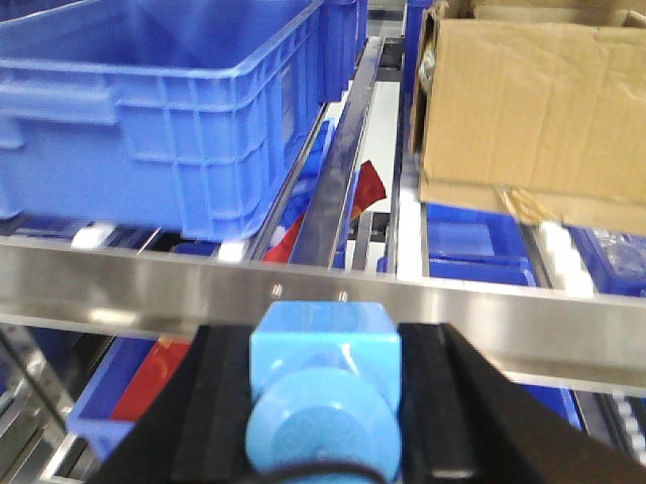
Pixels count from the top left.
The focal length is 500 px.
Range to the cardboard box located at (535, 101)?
Around 46.4 centimeters.
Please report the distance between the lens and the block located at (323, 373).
Around 9.5 centimeters.
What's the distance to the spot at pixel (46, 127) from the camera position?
Around 47.0 centimeters.
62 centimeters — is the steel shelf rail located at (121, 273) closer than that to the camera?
Yes.
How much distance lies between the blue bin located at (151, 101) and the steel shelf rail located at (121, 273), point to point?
Around 15.6 centimeters.
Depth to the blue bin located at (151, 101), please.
Around 42.3 centimeters.
